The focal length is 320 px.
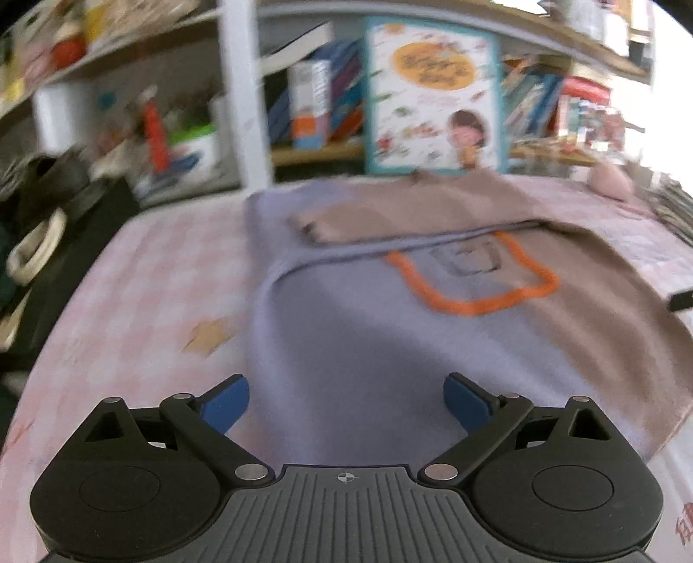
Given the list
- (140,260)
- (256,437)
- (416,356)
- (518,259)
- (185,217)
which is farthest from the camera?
(185,217)

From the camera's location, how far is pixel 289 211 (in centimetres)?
33.7

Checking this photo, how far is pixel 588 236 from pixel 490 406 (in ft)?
1.059

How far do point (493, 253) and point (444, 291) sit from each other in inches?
3.45

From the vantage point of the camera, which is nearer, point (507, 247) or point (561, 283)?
point (561, 283)

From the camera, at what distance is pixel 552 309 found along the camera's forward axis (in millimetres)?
220

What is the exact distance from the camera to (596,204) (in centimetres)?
43.3

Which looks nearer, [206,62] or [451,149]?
[451,149]

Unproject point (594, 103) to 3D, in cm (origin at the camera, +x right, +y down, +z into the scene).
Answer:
(61.0, -48.2, 51.2)

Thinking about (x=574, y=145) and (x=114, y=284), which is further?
(x=574, y=145)

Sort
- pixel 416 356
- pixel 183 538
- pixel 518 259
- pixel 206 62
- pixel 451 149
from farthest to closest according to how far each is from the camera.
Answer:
pixel 206 62 > pixel 451 149 > pixel 518 259 > pixel 416 356 > pixel 183 538

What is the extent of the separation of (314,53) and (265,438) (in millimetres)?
552

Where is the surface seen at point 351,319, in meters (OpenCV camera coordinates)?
(0.003, 0.014, 0.217)

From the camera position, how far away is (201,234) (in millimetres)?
352

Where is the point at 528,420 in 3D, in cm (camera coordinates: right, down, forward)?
(5.3, 3.6, 7.9)

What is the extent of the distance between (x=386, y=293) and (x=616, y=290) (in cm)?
23.3

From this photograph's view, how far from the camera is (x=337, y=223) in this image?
308 mm

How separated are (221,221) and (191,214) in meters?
0.070

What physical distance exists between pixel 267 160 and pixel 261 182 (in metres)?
0.034

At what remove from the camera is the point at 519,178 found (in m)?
0.486

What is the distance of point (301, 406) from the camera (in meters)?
0.166

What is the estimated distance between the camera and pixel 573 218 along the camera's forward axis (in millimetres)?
376

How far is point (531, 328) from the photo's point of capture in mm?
206
